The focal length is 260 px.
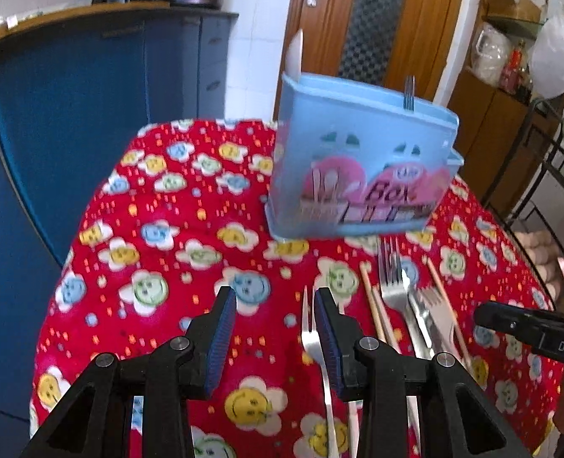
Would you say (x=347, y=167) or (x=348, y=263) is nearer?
(x=347, y=167)

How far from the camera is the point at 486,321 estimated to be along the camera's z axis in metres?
0.149

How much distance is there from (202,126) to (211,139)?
3.8 cm

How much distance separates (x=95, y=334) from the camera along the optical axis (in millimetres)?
138

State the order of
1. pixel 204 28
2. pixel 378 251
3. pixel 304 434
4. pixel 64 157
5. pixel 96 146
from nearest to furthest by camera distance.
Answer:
pixel 304 434 → pixel 378 251 → pixel 64 157 → pixel 96 146 → pixel 204 28

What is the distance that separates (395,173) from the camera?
0.193 meters

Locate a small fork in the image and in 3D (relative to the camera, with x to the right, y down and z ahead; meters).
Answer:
(310, 337), at (0.021, 0.078, 0.174)

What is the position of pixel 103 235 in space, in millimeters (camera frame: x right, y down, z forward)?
(-174, 7, 210)

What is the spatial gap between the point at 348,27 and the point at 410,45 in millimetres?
343

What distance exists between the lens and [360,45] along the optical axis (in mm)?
1036

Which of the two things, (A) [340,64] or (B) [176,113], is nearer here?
(B) [176,113]

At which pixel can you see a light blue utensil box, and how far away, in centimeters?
(361, 162), 18.6 centimeters

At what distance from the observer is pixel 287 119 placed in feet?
0.580

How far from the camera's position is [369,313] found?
0.191m

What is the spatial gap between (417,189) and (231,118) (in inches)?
55.94

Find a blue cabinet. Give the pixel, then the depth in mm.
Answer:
[73,107], 349 mm

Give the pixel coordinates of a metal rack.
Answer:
[555, 175]

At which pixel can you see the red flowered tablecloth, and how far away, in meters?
(165, 242), 0.220 meters

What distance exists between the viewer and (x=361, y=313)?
191 mm

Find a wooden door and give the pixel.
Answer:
(370, 11)

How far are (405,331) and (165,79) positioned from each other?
884mm

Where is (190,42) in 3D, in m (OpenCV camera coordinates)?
(-0.330, -0.682, 0.725)

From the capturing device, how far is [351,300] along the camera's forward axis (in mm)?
196
